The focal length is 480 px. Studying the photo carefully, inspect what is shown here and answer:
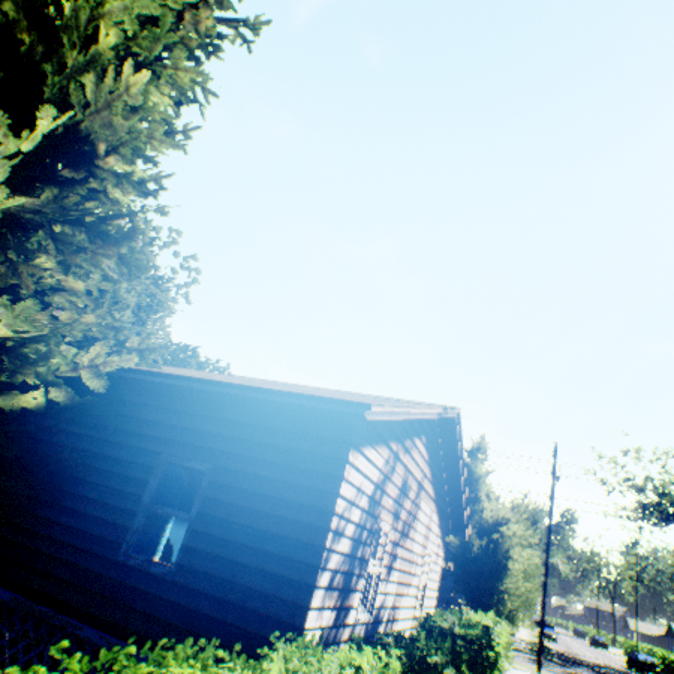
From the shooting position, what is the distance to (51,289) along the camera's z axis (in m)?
8.05

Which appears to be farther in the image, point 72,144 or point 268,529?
point 72,144

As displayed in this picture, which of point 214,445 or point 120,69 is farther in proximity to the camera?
point 120,69

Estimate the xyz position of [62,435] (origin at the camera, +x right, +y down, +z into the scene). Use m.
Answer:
(-4.89, 1.76, 8.70)

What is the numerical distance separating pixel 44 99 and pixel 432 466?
11.1 metres

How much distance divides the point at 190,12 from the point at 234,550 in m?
11.2

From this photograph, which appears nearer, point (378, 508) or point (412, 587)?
point (378, 508)

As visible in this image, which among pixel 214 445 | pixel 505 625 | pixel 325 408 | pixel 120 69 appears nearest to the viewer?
pixel 325 408

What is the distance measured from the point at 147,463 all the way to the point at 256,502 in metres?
2.14

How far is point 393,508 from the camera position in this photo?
9.15m

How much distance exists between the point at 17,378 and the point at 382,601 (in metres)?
7.24

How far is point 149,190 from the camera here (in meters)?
10.2

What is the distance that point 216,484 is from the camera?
7240mm

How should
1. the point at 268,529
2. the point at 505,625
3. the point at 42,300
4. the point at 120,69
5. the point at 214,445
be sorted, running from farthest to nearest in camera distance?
the point at 505,625 > the point at 120,69 > the point at 42,300 > the point at 214,445 > the point at 268,529

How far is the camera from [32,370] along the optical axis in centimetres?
608

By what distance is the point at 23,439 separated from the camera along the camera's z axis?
730 centimetres

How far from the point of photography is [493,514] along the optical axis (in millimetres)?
20012

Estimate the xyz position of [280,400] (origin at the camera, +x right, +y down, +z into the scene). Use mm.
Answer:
(-706, 813, 6114)

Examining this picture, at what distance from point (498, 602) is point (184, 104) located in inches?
793

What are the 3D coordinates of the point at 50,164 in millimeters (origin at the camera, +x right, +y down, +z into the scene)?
(-5028, -3033, 8557)

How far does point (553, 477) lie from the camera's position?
2779 cm

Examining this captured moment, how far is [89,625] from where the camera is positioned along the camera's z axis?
6853mm

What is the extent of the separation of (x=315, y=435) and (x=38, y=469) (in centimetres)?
515
